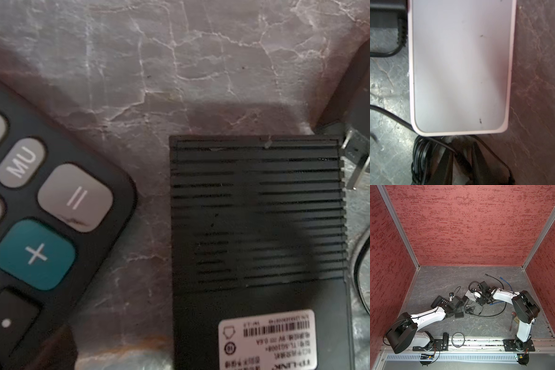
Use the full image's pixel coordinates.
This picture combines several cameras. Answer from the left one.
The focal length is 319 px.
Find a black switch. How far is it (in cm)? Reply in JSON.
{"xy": [261, 272], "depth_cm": 11.4}
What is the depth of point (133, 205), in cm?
12.2
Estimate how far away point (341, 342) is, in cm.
11.8
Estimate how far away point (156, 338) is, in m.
0.129
